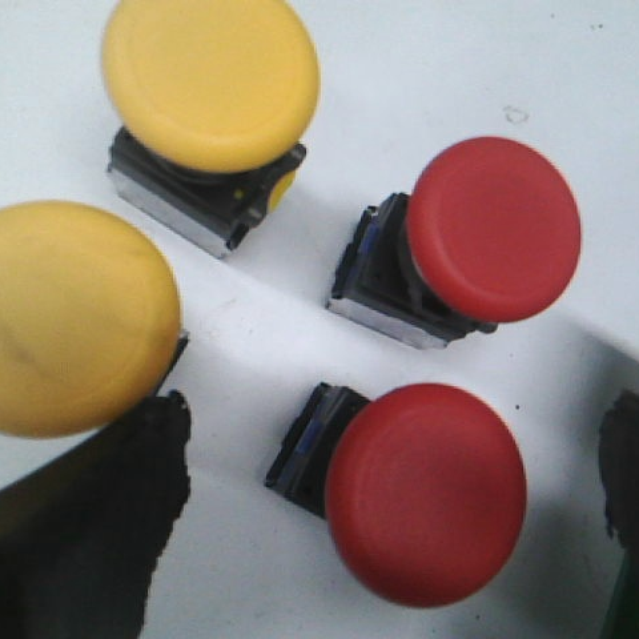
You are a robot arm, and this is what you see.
A grasp on the red button seen at (425, 478) requires a jaw opening of about 3.8 cm.
Relative to the camera, the yellow button seen at (76, 309) sits at a depth of 10.4 cm.
Seen from the camera, the red button seen at (425, 478) lies at a depth of 11.7 cm.
